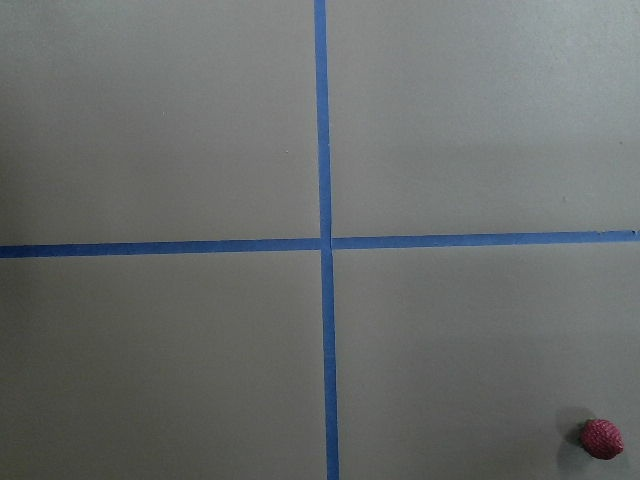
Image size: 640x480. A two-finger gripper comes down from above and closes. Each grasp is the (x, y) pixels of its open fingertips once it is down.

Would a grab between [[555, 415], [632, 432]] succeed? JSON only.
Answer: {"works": true}

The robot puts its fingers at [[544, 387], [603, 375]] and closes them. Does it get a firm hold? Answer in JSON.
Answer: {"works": false, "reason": "misses"}

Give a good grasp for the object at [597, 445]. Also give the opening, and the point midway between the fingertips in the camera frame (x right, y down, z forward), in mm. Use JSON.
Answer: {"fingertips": [[591, 403], [591, 465]], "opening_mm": 50, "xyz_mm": [223, 158, 381]}

